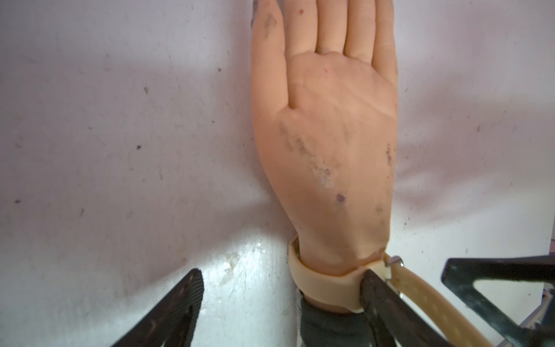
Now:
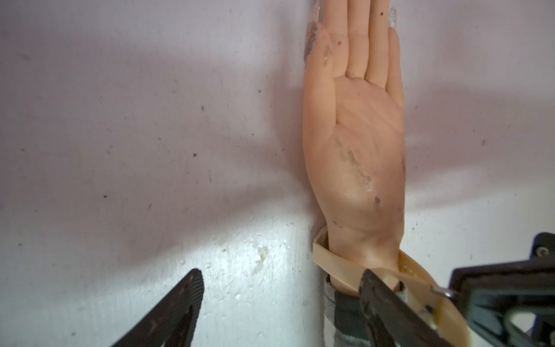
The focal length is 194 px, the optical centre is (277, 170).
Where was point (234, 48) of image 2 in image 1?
[184, 16]
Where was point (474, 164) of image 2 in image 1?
[467, 154]
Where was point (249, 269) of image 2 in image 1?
[216, 279]
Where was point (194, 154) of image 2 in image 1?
[138, 147]
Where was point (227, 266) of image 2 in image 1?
hidden
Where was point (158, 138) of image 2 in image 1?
[88, 126]
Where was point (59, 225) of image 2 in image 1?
out of view
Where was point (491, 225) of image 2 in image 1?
[485, 217]
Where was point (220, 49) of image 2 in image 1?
[166, 17]
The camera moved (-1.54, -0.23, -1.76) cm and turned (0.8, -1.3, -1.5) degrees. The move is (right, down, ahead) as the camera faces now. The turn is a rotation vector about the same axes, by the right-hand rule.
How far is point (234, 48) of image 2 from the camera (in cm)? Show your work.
Same point in image 1: (184, 16)
Lens distortion: small, but non-square pixels can throw off triangulation
Depth by eye ≈ 11.0 cm
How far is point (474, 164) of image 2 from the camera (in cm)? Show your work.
Same point in image 1: (467, 154)
Lens distortion: small
With the camera's turn undone = (467, 154) rotated by (-0.8, 1.3, 1.5) degrees = (476, 162)
Shift in x = 476 - 474 = 2 px, too small to triangulate
Depth by eye ≈ 22.1 cm
